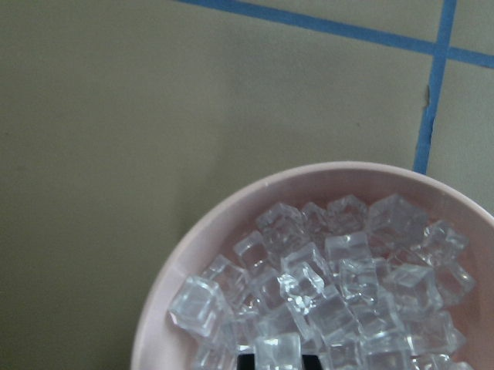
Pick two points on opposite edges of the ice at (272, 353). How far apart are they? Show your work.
True span ~ 2.1 cm
Endpoints: (255, 355), (300, 351)
Apparent span = sqrt((300 - 255)**2 + (355 - 351)**2) = 45 px
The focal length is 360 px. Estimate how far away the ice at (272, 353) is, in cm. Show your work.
Depth = focal length * true span / apparent span = 360 * 2.1 / 45 = 16.8 cm
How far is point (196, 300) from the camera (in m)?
0.195
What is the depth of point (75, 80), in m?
0.269
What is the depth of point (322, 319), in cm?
19.7
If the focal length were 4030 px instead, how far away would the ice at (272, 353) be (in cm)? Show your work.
Depth = focal length * true span / apparent span = 4030 * 2.1 / 45 = 188.1 cm
